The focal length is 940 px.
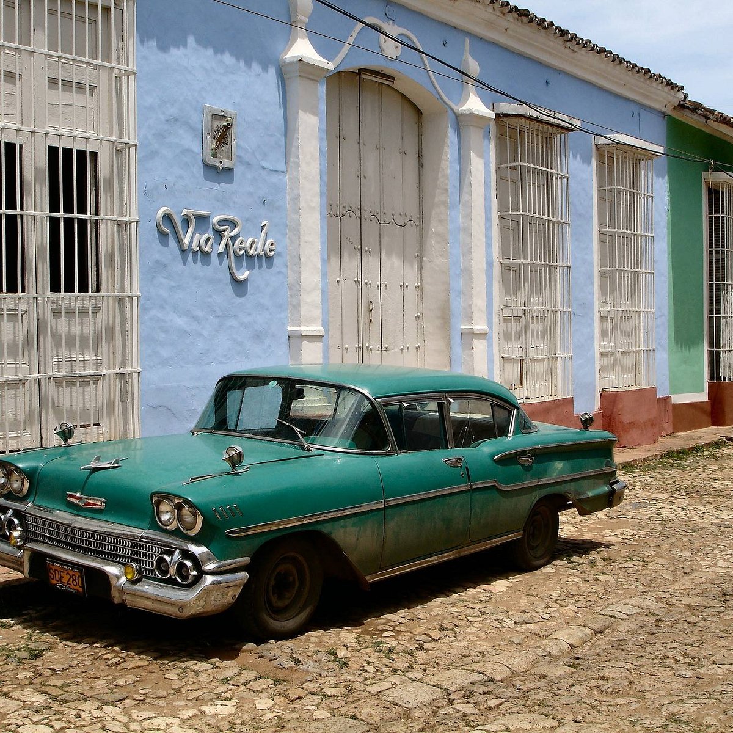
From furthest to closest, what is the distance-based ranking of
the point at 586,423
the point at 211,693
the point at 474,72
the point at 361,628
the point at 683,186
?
the point at 683,186
the point at 474,72
the point at 586,423
the point at 361,628
the point at 211,693

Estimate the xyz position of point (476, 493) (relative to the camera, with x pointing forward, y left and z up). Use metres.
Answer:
(5.43, -0.64, -0.73)

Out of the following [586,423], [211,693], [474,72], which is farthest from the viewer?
[474,72]

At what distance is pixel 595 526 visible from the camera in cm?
768

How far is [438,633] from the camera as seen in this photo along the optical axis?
4.86 meters

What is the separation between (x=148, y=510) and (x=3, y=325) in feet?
9.53

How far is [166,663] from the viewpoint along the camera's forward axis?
4168 millimetres

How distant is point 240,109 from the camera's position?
7918 millimetres

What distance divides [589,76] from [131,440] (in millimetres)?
9213

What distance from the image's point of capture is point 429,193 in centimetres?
1032

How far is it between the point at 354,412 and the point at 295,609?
1.09 m

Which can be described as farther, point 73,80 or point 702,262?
point 702,262

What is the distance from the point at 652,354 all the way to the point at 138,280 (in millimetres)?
8550

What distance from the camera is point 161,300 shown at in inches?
289

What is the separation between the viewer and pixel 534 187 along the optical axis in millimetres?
11312

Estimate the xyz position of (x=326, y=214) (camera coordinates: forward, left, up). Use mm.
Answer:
(8906, 380, 1446)

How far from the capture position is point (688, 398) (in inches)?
566

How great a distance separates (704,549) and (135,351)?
4483 millimetres

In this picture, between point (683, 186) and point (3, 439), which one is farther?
point (683, 186)

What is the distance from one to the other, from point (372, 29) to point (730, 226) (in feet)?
27.6

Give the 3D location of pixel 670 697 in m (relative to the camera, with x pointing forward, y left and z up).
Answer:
(3.97, -1.29, -1.40)

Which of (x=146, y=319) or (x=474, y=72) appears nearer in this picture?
(x=146, y=319)

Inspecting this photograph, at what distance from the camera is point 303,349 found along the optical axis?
830 centimetres
